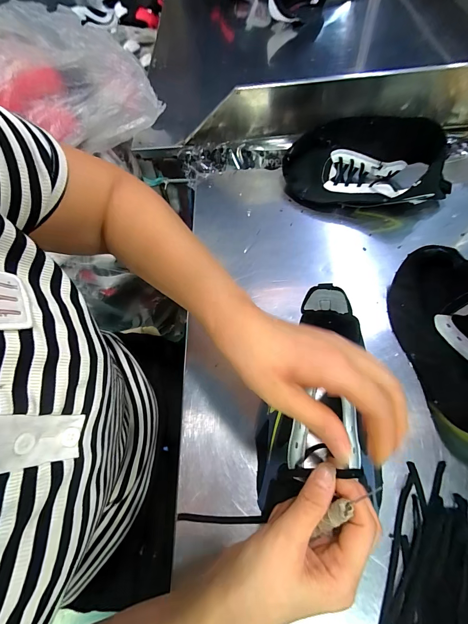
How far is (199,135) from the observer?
55.9cm

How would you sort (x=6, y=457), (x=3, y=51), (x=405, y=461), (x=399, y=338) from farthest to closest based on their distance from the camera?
(x=3, y=51) > (x=399, y=338) > (x=405, y=461) > (x=6, y=457)

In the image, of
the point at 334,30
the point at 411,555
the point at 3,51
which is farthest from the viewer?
the point at 334,30

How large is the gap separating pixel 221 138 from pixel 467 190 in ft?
1.42

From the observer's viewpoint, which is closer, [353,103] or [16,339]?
[16,339]

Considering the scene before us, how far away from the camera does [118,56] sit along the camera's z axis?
1.886ft

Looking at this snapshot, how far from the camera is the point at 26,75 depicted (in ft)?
1.53

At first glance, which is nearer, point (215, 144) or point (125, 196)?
point (125, 196)

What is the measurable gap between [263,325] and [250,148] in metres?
0.46

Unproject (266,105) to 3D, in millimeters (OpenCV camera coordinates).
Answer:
(54, -346, 504)

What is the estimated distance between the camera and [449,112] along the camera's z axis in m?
0.55

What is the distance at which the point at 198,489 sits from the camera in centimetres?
36.3

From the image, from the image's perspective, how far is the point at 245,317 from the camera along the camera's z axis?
222mm

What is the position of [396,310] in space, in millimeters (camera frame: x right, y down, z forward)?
(215, -2, 395)

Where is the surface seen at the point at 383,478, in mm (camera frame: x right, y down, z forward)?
(153, 171, 307)

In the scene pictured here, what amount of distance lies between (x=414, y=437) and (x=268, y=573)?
8.71 inches

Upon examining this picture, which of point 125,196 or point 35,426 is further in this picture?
point 125,196

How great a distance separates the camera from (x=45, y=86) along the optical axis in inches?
18.77

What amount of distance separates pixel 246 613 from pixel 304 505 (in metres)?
0.07

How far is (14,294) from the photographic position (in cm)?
19.0

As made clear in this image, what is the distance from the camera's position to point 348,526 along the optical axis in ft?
0.66

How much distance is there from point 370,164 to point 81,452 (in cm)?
56.8

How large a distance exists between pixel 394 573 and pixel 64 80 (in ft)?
2.49
